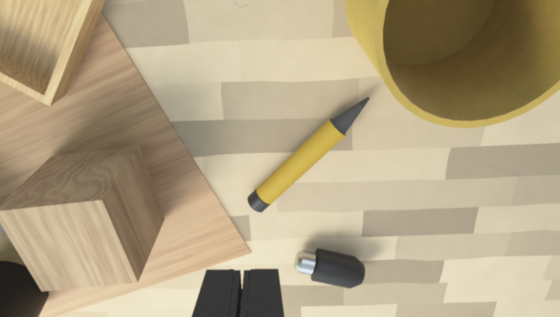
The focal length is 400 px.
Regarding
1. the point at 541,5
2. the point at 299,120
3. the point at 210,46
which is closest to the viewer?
the point at 541,5

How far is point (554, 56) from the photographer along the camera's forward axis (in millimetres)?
151

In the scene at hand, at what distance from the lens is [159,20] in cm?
21.1

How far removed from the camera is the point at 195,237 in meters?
0.283

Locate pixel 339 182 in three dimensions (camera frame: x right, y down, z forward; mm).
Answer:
(39, 15, 259)

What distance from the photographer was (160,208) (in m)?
0.269

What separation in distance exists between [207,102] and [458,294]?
0.240 m

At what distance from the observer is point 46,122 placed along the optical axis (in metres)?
0.240

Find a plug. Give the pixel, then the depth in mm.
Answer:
[330, 268], 270 mm

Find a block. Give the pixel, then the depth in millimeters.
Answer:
(85, 219), 203 millimeters

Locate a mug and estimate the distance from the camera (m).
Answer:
[463, 54], 0.205 m

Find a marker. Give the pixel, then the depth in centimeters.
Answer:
(304,158), 23.5 centimeters

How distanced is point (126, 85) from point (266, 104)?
8.1 centimetres

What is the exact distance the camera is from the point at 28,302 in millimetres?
284

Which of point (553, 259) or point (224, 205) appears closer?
point (224, 205)

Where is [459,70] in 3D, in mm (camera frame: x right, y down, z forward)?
(88, -43, 195)

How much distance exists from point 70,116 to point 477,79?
222mm

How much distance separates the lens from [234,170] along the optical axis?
0.840ft

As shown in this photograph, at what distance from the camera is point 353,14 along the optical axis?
18.1cm

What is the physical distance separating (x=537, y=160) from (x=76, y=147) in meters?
0.288

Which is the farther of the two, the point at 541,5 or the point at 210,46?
the point at 210,46
